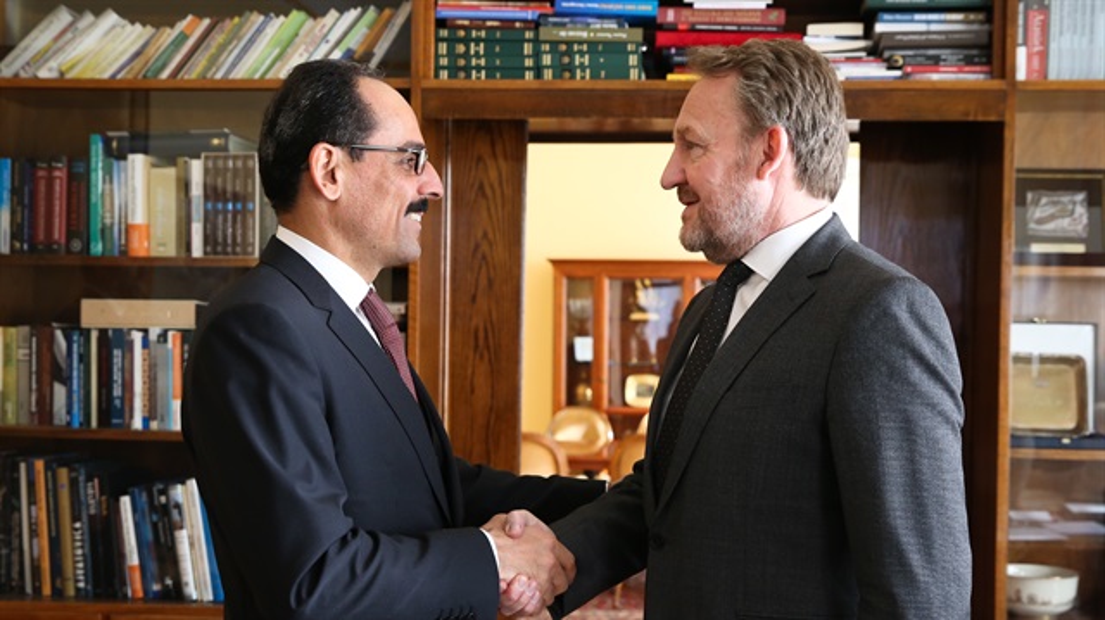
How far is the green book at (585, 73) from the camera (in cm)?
327.7
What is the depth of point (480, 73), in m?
3.305
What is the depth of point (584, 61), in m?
3.281
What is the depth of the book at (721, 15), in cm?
332.2
